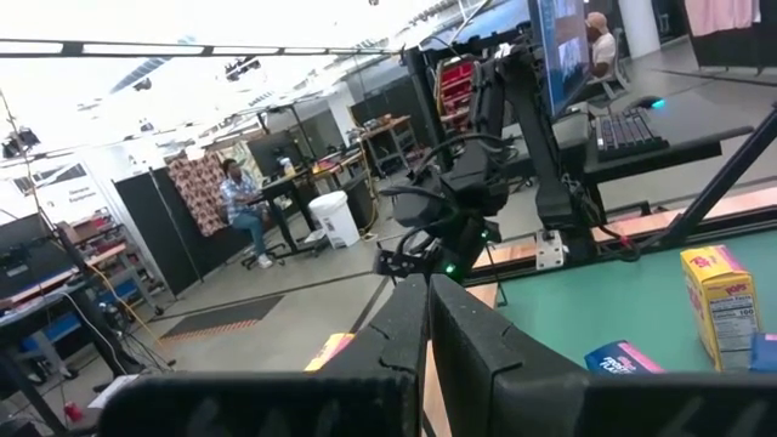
### If every pixel's y were replaced by height minus y, which side would the yellow box seen at (721, 287) land on, right or left?
Right.

### Which way, right or left, is the correct direction to pan the camera to centre the yellow box seen at (721, 287)?
Right.

